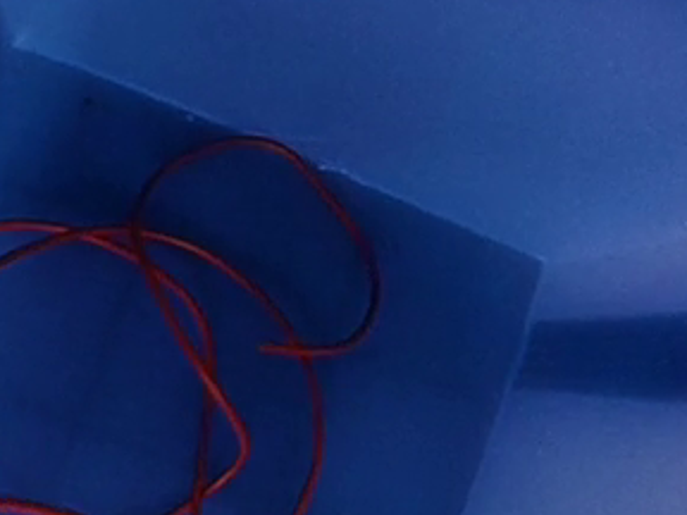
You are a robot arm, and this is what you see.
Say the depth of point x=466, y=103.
12.2 cm
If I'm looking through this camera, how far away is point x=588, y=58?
9.6 cm
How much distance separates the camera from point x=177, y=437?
15.8 cm
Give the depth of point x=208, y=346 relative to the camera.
16.2 cm
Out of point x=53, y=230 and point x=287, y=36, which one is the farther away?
point x=53, y=230
